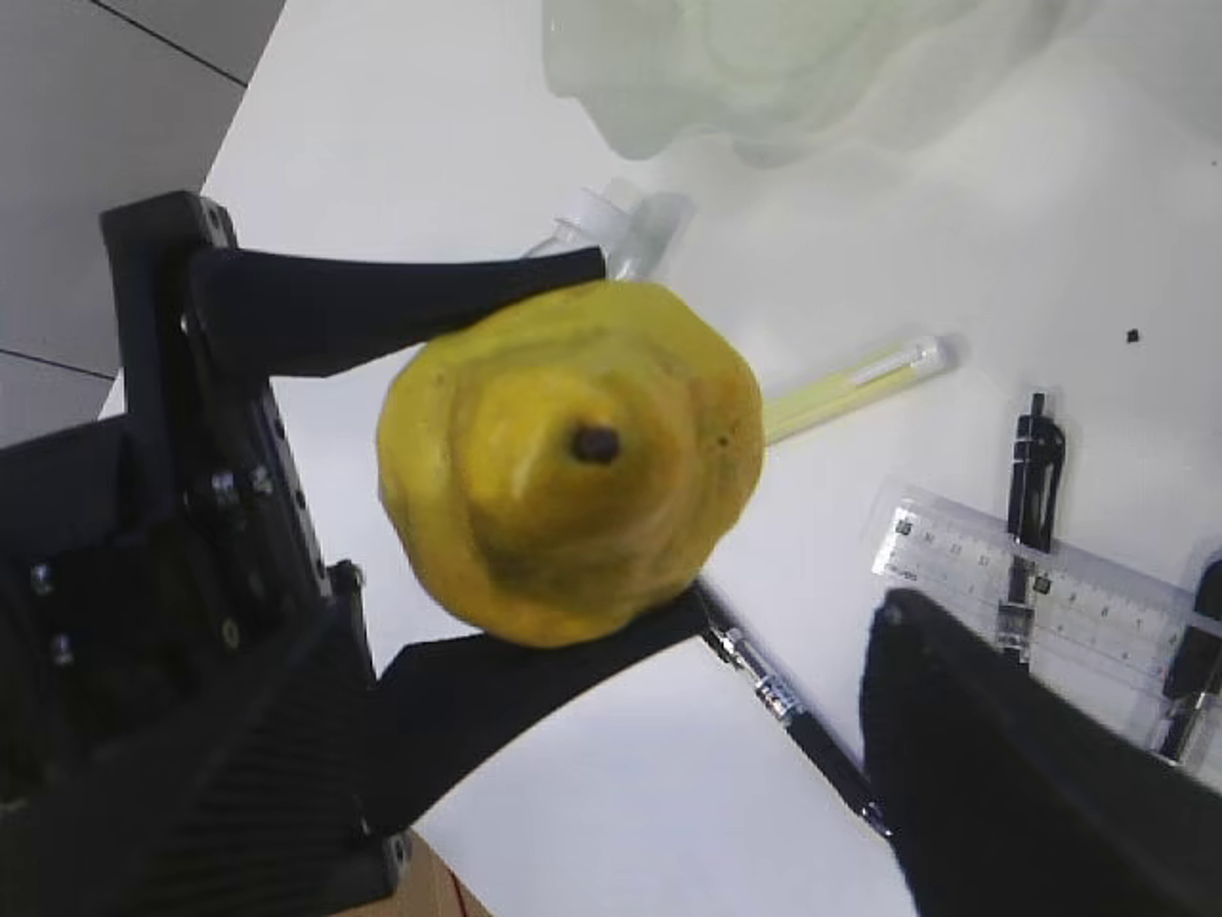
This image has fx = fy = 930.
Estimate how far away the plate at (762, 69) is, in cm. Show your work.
True span ~ 20.5 cm
Edge pixels: (547, 83), (997, 83)
Span in the image = 997 - 547 = 450 px
Depth = focal length * true span / span in the image = 930 * 20.5 / 450 = 42.4 cm
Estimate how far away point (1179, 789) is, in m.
0.075
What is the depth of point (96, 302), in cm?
84.7
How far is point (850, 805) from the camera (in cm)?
34.0
